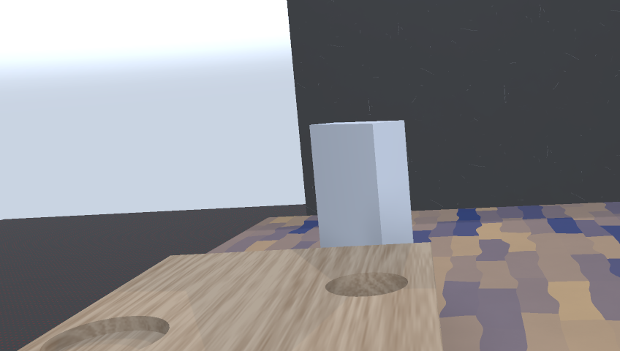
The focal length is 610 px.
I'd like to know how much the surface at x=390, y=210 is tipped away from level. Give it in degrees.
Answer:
90
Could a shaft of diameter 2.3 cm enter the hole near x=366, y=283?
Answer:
yes
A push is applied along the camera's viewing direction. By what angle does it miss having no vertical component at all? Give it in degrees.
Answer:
6
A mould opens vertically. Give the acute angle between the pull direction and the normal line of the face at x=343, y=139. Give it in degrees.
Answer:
90
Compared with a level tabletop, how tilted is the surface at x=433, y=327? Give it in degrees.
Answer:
0
